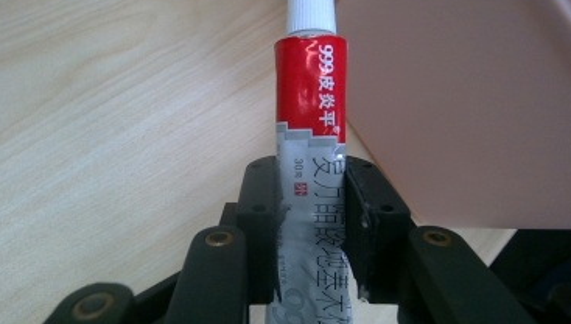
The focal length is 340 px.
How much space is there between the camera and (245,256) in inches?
2.62

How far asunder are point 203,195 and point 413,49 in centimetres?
12.4

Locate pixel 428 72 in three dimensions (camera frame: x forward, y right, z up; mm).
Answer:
(152, 64, 40)

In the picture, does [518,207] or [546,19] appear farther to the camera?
[518,207]

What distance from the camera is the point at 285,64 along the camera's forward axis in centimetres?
9.6

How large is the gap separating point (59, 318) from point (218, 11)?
187mm

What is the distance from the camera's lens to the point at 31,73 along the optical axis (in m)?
0.160

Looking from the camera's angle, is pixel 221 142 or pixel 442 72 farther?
pixel 221 142

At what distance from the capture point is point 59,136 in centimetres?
16.0

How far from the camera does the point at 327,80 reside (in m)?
0.095

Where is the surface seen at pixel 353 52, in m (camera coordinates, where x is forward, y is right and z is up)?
(0.178, 0.036, 0.057)

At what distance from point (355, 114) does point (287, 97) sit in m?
0.116

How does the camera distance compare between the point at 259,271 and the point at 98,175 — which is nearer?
the point at 259,271

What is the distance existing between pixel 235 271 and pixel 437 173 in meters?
0.151

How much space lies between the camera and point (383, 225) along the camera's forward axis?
76 millimetres

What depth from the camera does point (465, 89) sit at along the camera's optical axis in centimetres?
14.2

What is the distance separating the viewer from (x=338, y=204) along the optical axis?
0.313 feet

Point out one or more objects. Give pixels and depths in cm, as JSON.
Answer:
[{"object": "tube", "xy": [310, 94], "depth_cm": 9.4}, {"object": "box wall", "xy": [475, 109], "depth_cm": 14.5}]
